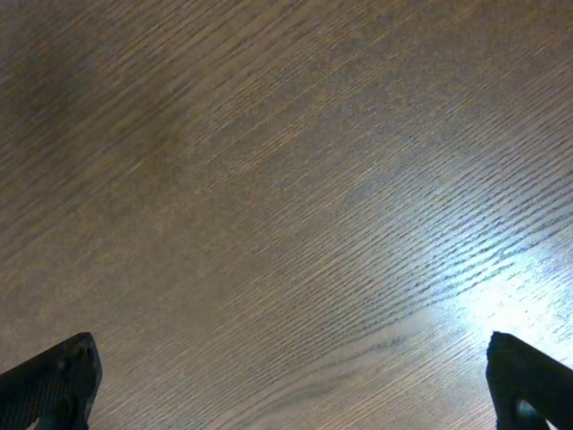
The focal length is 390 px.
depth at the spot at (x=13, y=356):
21.4 centimetres
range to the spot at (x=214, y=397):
22.7 centimetres
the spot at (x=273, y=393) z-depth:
22.9 centimetres
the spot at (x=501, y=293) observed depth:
22.6 centimetres
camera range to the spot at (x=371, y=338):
22.6 centimetres
